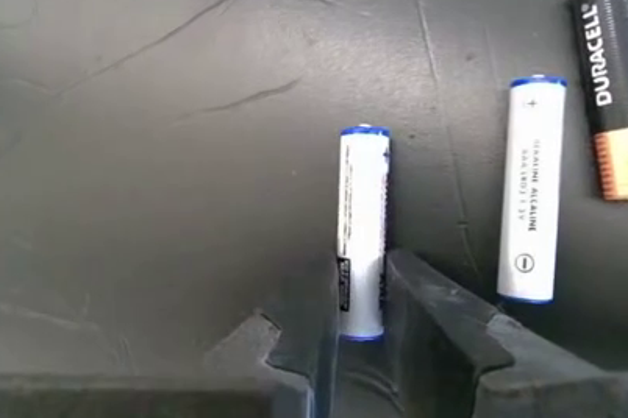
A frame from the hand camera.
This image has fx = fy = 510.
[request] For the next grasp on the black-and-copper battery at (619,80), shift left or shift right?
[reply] Right.
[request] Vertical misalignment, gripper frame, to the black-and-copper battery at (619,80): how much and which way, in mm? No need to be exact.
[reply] 40 mm up.
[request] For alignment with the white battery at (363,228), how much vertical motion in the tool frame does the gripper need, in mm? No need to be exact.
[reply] 10 mm up.
